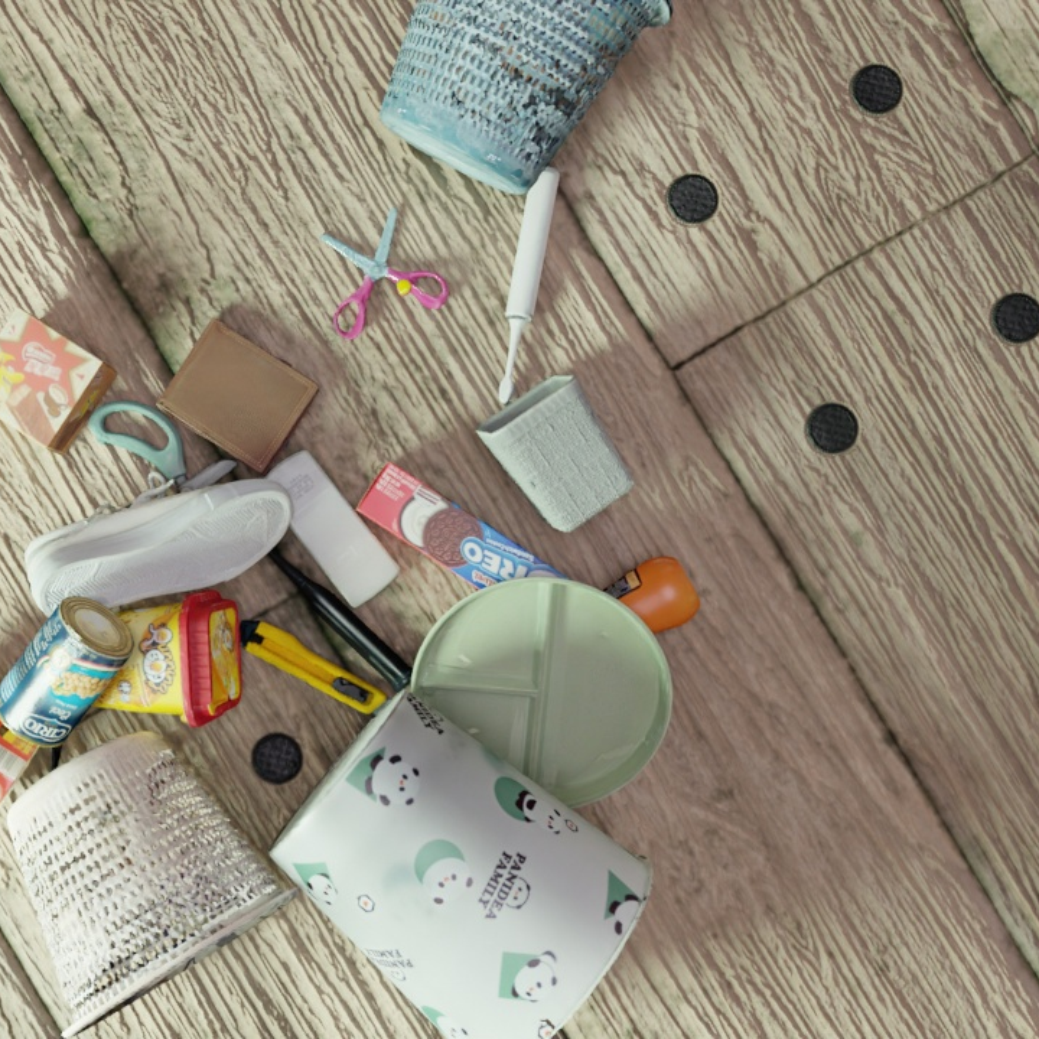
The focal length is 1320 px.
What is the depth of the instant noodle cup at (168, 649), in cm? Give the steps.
Edge pixels: (96, 702), (238, 702)
Actual size ≈ 12.8 cm
Size in pixels = 238 − 96 = 142 px
Depth = focal length × actual size ÷ size in pixels = 1320 × 12.8 ÷ 142 = 119.0 cm
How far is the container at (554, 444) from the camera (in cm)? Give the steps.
Edge pixels: (519, 398), (601, 512)
Actual size ≈ 12.6 cm
Size in pixels = √((601 − 519)² + (512 − 398)²) = 140 px
Depth = focal length × actual size ÷ size in pixels = 1320 × 12.6 ÷ 140 = 118.8 cm
